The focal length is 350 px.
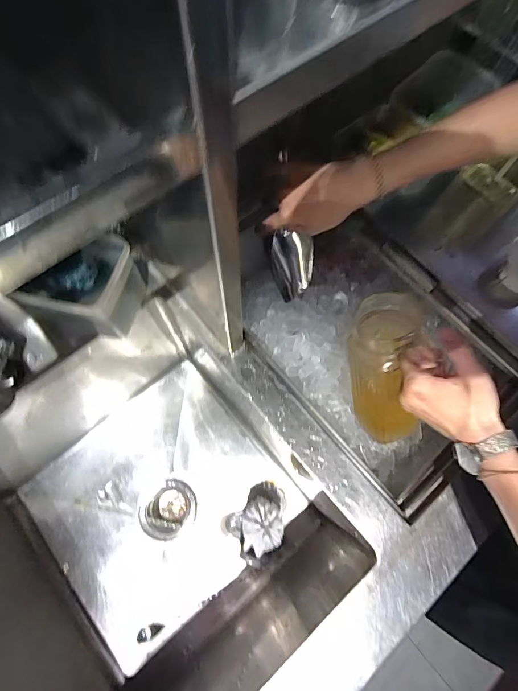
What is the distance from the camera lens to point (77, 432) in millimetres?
731

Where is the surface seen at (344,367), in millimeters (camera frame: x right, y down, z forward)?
(165, 43, 682)

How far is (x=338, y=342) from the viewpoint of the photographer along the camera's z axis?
696mm

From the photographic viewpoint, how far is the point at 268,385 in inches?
18.89

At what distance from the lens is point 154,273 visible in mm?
505

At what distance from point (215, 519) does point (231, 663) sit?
260 millimetres

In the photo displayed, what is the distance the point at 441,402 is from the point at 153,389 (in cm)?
58.9

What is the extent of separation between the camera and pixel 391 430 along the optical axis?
0.542 metres

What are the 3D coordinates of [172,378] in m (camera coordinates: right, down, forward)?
(-0.192, 0.072, 0.779)

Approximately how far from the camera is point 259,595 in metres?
0.650

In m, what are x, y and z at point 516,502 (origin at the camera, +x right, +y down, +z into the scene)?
(0.219, 0.134, 0.299)

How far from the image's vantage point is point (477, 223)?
2.209 ft

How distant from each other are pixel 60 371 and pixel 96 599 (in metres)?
0.449

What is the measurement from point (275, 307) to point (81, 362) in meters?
0.394

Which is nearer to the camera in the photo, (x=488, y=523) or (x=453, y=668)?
(x=488, y=523)

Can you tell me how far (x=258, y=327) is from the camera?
2.465 ft

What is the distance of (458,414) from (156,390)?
1.963 feet

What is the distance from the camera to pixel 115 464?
2.372 ft

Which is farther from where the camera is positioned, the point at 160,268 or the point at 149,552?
the point at 149,552

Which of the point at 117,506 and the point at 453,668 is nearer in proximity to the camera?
the point at 117,506

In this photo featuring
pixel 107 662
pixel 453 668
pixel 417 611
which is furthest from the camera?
pixel 453 668

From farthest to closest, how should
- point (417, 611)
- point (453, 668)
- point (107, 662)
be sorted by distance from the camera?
point (453, 668), point (107, 662), point (417, 611)

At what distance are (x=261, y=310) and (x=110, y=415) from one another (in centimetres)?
39.1
